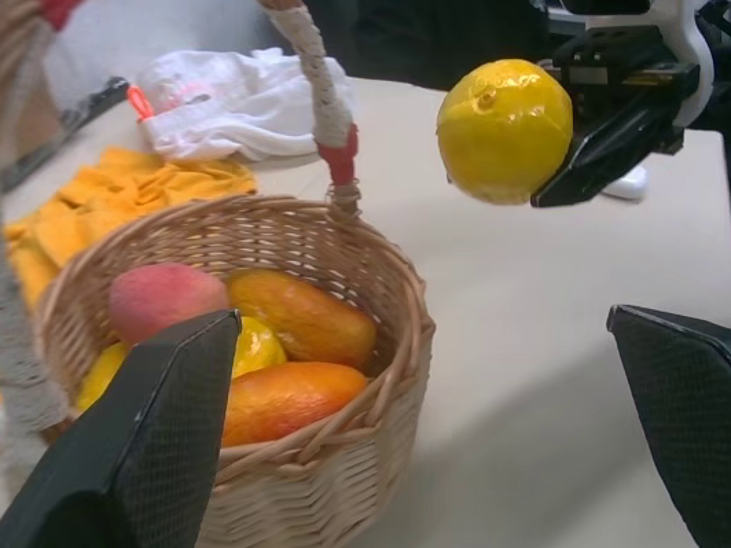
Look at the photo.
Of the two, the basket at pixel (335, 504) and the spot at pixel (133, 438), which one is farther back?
The basket at pixel (335, 504)
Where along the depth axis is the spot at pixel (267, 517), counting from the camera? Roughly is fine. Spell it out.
Twenty-two centimetres
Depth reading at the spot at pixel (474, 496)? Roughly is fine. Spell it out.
Twenty-nine centimetres
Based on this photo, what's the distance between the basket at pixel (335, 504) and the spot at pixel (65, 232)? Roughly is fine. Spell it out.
Thirty-six centimetres
